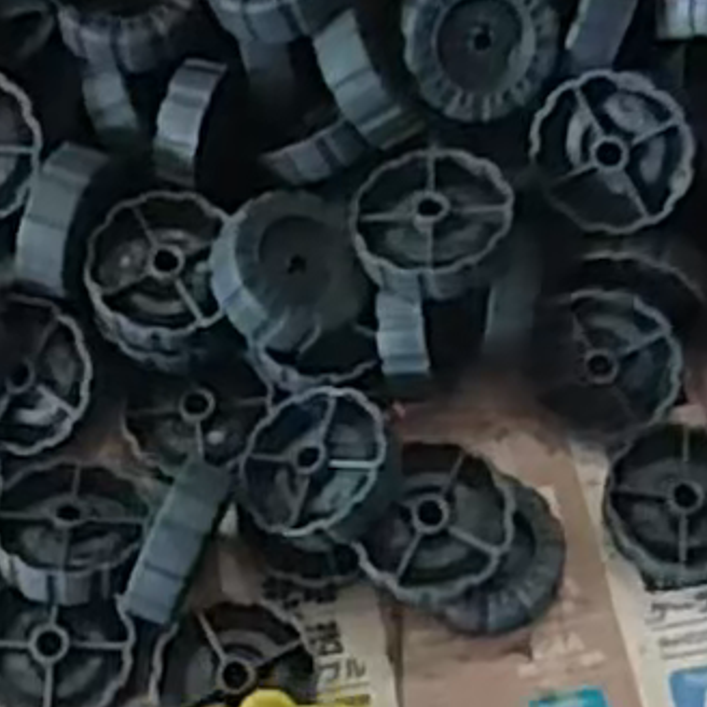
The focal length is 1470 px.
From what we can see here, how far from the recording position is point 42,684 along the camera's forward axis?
0.349 meters

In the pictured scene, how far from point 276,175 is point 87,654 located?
130 mm

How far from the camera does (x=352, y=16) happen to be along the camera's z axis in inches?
14.04

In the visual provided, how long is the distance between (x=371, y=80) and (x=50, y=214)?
8.4cm

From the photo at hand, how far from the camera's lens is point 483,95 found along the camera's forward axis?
36.4 cm

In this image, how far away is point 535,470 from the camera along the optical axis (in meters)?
0.382

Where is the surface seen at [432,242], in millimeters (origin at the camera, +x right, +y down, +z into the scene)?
(19, -26, 353)

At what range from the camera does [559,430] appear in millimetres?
387

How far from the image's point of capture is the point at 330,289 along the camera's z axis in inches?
14.35

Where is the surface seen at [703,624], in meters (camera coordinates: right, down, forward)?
(0.087, 0.068, 0.366)

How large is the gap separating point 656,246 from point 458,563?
0.302 ft

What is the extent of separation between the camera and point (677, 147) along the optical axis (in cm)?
35.8

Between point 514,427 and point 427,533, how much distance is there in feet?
0.171

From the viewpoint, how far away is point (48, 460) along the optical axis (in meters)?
0.369

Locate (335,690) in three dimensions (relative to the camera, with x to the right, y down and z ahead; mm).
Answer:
(-4, 82, 356)

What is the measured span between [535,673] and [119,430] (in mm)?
121

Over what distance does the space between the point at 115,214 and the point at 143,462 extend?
6.3 cm

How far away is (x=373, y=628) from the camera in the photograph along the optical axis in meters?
0.364
